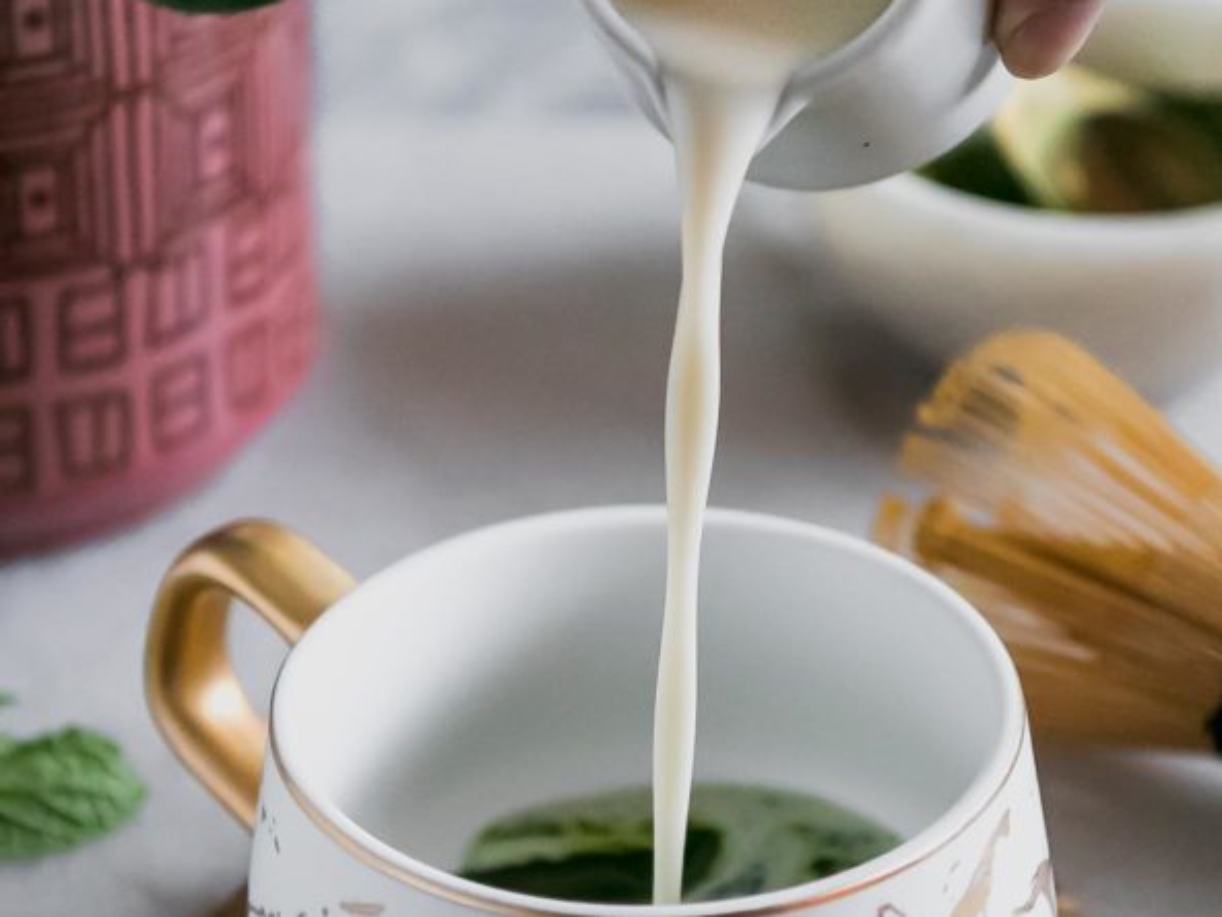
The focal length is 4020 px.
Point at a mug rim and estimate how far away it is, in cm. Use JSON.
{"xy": [671, 913], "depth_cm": 52.4}
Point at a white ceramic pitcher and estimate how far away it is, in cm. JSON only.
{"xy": [927, 15], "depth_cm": 54.7}
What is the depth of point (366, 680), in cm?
60.5
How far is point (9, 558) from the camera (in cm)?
74.2
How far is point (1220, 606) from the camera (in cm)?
66.6
